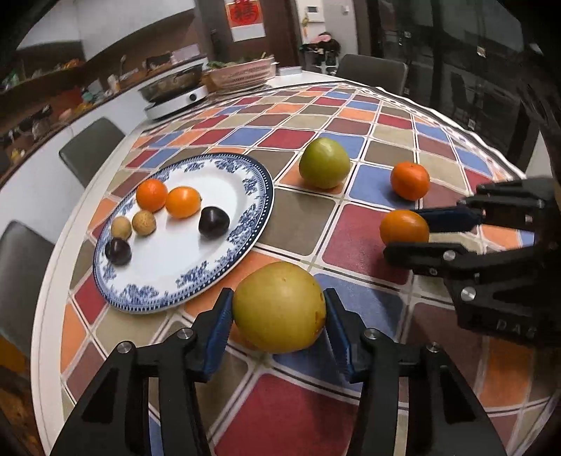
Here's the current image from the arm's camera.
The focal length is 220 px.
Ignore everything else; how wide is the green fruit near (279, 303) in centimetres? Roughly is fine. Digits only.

5

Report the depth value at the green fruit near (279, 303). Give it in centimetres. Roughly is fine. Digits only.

9

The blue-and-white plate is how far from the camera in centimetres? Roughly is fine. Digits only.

17

